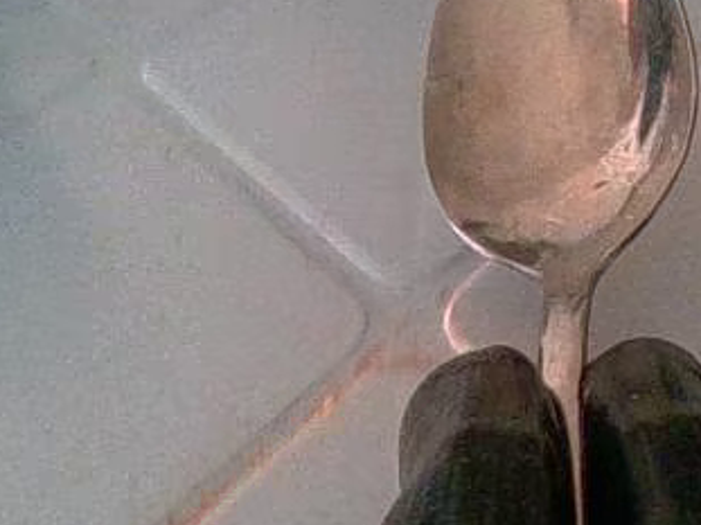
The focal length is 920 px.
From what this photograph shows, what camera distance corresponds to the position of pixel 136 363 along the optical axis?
146 millimetres

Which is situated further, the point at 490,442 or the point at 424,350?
the point at 424,350

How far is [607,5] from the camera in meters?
0.120

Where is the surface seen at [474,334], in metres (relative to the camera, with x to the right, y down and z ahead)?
(0.018, 0.011, 0.132)

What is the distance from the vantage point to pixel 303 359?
0.138 meters

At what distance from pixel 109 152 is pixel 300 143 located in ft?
0.130

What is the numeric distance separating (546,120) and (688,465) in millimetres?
64

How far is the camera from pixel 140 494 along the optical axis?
128 mm

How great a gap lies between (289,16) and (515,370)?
0.485 feet

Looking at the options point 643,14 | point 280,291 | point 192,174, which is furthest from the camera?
point 192,174

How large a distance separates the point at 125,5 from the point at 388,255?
123mm

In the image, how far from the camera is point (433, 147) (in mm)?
131

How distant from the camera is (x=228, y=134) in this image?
0.614ft

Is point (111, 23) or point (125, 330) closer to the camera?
point (125, 330)

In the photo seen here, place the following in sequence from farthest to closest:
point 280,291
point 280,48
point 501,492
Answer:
point 280,48 → point 280,291 → point 501,492

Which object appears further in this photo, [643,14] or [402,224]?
[402,224]

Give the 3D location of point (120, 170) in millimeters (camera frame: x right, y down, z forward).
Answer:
(-43, -17, 186)

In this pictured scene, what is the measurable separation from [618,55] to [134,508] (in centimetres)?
8.8

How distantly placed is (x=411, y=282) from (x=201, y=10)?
114 millimetres

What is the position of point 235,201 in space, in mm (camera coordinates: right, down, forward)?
(-20, -11, 171)

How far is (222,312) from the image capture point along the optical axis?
5.91 inches

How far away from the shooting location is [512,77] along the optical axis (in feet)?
0.407

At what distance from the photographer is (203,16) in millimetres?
225
